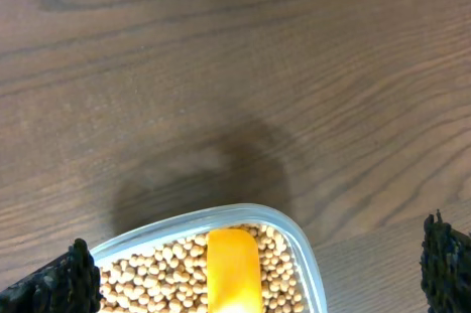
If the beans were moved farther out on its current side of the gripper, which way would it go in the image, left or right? left
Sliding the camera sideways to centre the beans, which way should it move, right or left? left
